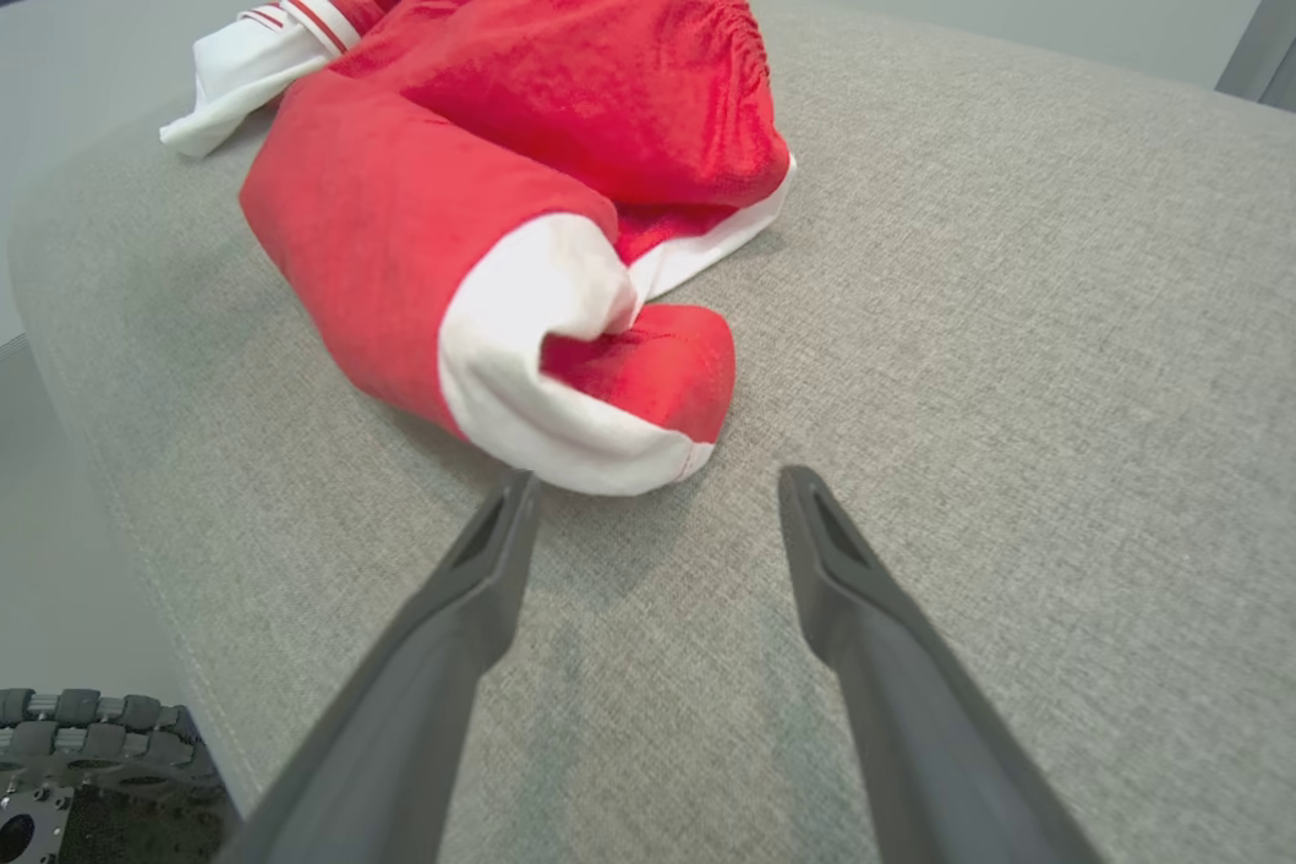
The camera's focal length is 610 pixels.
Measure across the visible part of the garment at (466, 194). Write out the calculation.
Physical span: about 14.2 cm
Edges: (267, 142), (715, 261)
Span in pixels = sqrt((715 - 267)^2 + (261 - 142)^2) = 464 px
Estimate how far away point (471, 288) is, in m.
0.110
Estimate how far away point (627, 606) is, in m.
0.138
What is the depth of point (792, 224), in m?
0.204
